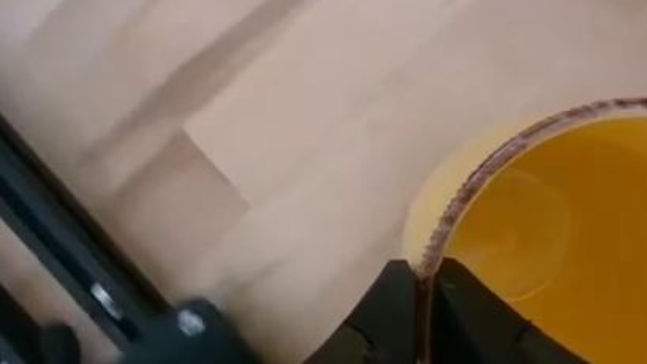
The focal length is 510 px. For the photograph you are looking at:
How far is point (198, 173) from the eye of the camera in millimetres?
236

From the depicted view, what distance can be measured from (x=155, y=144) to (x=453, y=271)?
0.18 m

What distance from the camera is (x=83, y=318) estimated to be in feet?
0.79

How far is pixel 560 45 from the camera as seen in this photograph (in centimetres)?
20.8

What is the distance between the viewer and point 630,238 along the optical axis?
14.1 cm

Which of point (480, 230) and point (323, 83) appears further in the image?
point (323, 83)

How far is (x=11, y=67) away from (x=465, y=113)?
205 millimetres

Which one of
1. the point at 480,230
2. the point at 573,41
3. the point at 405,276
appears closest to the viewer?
the point at 405,276

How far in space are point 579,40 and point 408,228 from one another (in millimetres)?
107

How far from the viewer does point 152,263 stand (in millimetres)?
242

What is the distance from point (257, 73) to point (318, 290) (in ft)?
0.33

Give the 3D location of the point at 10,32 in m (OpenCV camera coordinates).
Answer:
(-0.140, -0.067, 0.245)

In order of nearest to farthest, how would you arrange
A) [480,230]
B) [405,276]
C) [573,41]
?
[405,276], [480,230], [573,41]

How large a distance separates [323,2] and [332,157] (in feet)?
0.22

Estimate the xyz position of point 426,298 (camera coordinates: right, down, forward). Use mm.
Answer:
(18, 21, 89)

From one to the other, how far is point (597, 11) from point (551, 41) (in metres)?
0.02

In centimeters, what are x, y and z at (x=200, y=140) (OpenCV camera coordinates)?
(-5.4, -1.8, 23.5)

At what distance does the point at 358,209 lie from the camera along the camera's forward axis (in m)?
0.23

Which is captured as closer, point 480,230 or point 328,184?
point 480,230

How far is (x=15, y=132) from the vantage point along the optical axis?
246 millimetres

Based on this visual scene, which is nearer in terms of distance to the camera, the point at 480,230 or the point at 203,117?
the point at 480,230

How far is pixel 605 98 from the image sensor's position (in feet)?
0.68

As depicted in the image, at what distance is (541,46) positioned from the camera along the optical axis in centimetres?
20.9
